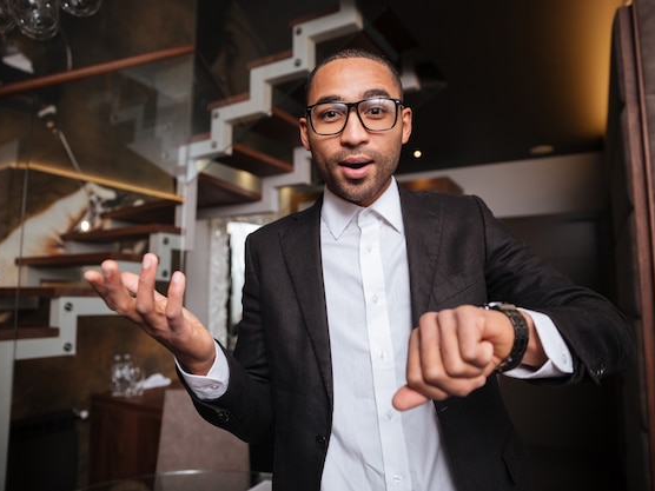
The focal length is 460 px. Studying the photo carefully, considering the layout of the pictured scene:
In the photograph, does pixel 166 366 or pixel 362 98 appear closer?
pixel 362 98

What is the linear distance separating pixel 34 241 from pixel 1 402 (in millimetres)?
877

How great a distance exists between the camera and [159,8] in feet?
10.8

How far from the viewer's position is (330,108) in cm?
80

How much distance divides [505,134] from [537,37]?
0.67 m

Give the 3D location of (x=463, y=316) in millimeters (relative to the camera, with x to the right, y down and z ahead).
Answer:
(135, 70, 459)

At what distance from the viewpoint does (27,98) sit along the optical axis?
7.62 ft

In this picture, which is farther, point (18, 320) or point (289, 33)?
point (289, 33)

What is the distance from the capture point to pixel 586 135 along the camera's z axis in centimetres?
281

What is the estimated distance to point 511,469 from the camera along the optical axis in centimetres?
81

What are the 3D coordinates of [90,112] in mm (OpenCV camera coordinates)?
(-1398, -784, 2665)

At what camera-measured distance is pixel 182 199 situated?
274cm

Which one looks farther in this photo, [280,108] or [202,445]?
[280,108]

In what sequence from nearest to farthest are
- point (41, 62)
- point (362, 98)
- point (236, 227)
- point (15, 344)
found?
1. point (362, 98)
2. point (15, 344)
3. point (41, 62)
4. point (236, 227)

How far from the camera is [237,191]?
3.05 metres

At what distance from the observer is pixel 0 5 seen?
212 centimetres

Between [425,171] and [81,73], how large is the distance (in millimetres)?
1940

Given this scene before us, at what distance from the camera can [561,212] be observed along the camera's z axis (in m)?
2.04

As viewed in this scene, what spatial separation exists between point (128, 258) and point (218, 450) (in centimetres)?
112

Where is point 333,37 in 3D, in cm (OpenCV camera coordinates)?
(4, -122, 268)

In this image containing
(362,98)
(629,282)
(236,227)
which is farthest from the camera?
(236,227)

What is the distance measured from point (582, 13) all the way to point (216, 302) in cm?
317

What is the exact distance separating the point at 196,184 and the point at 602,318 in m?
2.52
